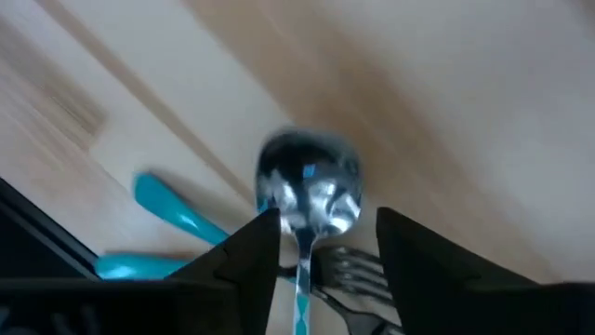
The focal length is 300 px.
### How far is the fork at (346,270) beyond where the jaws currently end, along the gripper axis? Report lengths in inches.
about 0.7 in

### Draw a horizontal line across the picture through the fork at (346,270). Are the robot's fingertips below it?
no

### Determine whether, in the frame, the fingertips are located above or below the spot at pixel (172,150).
below

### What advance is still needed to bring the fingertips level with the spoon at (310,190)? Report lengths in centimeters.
about 0.6 cm

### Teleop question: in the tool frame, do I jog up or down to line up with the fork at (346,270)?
down

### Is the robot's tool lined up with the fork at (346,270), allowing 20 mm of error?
no

